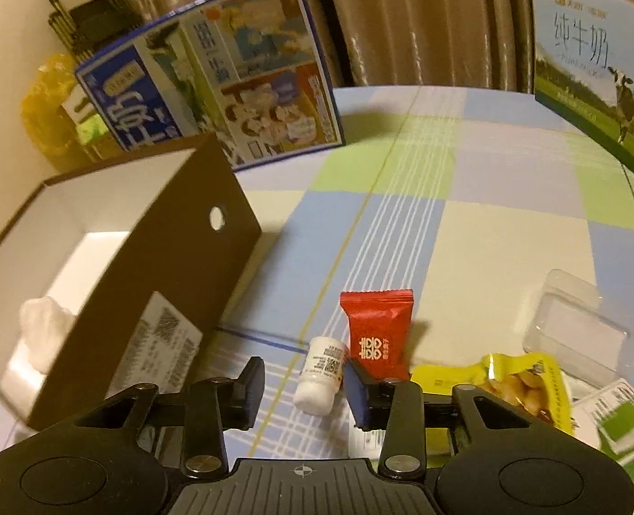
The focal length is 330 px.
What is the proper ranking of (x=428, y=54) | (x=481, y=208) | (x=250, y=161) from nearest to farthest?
(x=481, y=208) < (x=250, y=161) < (x=428, y=54)

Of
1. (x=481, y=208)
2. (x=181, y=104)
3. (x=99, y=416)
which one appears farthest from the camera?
(x=181, y=104)

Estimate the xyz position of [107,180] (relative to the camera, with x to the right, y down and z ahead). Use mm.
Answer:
(-237, -93, 328)

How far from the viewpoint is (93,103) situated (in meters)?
0.32

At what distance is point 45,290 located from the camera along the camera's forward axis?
37.9 cm

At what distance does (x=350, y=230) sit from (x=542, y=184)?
0.21m

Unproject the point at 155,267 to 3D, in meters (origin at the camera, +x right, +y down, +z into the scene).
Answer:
(-0.104, 0.005, 0.201)

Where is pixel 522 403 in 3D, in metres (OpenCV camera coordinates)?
(0.106, 0.072, 0.138)

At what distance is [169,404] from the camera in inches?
3.10

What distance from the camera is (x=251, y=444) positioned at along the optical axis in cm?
19.8

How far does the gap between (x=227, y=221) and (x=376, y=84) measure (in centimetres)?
133.9

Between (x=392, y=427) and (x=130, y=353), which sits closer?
(x=392, y=427)

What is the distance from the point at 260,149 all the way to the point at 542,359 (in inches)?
14.45

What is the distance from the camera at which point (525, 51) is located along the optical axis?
900mm

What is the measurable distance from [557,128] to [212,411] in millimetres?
482

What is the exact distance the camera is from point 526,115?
373mm

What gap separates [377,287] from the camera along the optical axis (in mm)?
257

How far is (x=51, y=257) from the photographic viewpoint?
0.39 meters

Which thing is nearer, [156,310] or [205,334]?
[156,310]

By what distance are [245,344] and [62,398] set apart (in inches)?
5.74

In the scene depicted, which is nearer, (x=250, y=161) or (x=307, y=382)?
(x=307, y=382)

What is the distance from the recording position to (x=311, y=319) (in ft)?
0.83

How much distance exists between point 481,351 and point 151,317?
0.22 m
